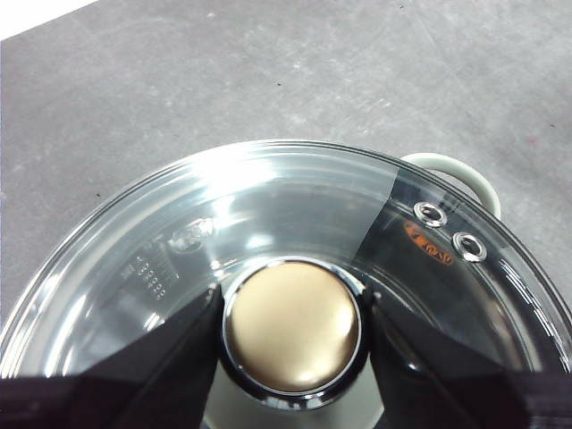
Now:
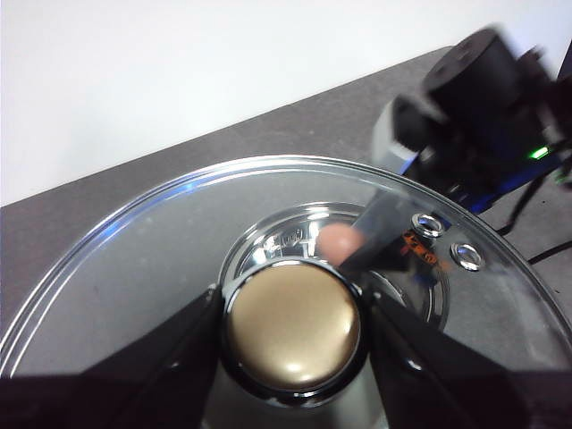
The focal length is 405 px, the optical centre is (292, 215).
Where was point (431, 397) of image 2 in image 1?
on the gripper
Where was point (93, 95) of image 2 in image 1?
out of view
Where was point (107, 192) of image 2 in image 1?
out of view
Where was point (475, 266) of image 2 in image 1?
moved
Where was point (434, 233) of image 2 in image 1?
moved
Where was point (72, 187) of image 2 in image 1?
out of view
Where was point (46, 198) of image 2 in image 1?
out of view
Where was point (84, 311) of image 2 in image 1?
out of view
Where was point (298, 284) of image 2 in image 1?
moved
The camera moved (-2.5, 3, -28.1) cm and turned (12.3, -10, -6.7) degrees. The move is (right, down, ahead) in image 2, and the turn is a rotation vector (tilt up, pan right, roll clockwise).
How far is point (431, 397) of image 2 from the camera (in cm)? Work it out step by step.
In image 1: it moves with the camera, so can't triangulate
Estimated depth ≈ 7.9 cm
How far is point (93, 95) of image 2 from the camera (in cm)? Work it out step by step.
In image 1: out of view, so can't triangulate
Estimated depth ≈ 68.9 cm
